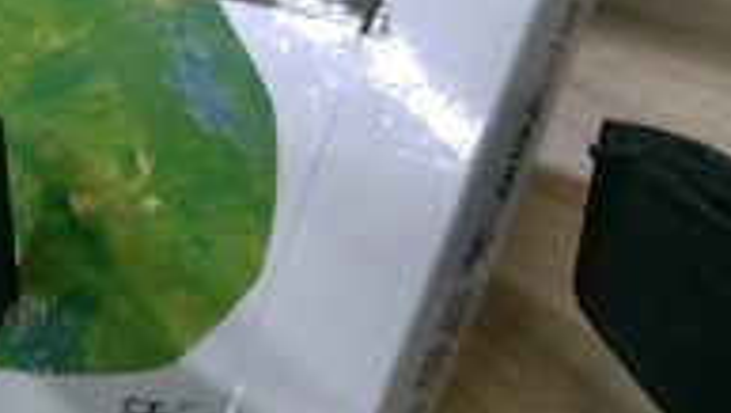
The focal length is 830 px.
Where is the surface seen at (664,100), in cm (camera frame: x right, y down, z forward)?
(4.6, -1.7, 13.7)

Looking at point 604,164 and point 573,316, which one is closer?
point 604,164

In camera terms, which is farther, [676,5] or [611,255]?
[676,5]

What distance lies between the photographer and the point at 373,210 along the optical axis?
8.0 cm

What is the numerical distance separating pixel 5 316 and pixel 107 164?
2.0cm

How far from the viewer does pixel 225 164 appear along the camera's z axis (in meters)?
0.082

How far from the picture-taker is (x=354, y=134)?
80mm

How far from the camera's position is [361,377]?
0.087 meters

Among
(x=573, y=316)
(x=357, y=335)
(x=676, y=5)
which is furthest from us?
(x=676, y=5)

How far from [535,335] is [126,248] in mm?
65

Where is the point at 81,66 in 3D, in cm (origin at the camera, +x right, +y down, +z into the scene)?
(-3.1, -1.5, 8.5)

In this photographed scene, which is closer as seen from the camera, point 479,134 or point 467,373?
point 479,134

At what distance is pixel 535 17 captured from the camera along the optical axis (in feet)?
0.281

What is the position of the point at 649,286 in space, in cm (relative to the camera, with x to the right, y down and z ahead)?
(2.7, 0.8, 8.8)

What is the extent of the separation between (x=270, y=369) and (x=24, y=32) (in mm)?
45

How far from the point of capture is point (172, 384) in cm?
8.3

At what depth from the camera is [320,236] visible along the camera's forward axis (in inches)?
3.18

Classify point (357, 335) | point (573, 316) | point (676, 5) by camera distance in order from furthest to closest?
point (676, 5) > point (573, 316) > point (357, 335)

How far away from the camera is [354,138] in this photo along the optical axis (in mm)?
80

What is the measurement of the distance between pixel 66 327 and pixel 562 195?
8.0 cm

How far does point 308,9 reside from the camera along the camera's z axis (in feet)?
0.262

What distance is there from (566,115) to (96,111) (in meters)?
0.083

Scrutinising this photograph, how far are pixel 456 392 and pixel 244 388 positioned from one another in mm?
49
